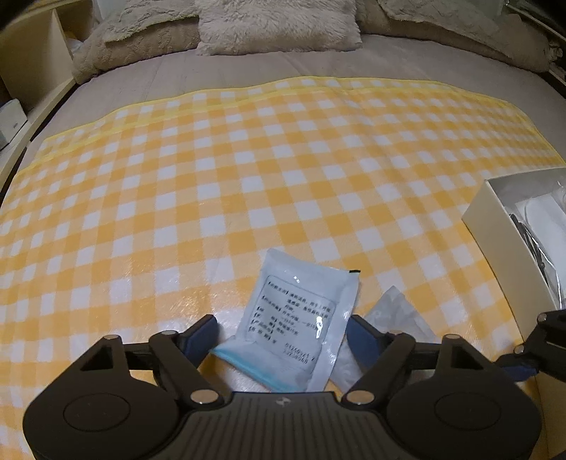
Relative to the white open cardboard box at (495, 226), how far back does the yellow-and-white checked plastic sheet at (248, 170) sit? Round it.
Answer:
Approximately 3 inches.
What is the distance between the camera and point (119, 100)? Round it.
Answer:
Approximately 13 inches.
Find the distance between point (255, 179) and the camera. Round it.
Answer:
About 9 inches from the camera.
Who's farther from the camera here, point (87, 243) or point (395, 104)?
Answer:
It's point (395, 104).
